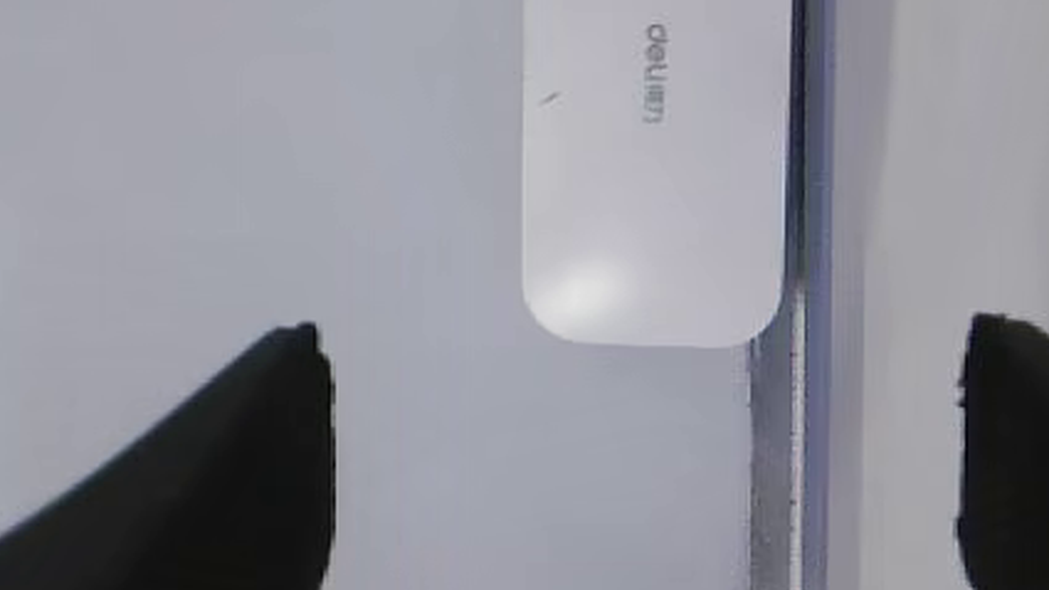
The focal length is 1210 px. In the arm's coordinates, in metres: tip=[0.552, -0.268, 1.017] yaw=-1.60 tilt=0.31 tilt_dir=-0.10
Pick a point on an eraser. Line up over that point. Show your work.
Eraser: at (657, 65)
Going straight down, the gripper lands at: (616, 173)
Gap right in the picture ≈ 0.009 m
Gap up in the picture ≈ 0.025 m
Picture right, in the arm's axes = (cos(yaw), sin(yaw)) = (cos(-1.60), sin(-1.60)) = (-0.029, -1.000)
Picture up, in the arm's axes = (-sin(yaw), cos(yaw)) = (1.000, -0.029)
Move = gap right × picture right + gap up × picture up = 0.009 × (-0.029, -1.000) + 0.025 × (1.000, -0.029) = (0.025, -0.010) m
New position = tip + move = (0.552, -0.268) + (0.025, -0.010) = (0.577, -0.278) m
Distance to move = √(0.025² + (-0.010)²) = 0.027 m
Already lined up (within 0.02 m)? 0.027 ≥ 0.02, so no
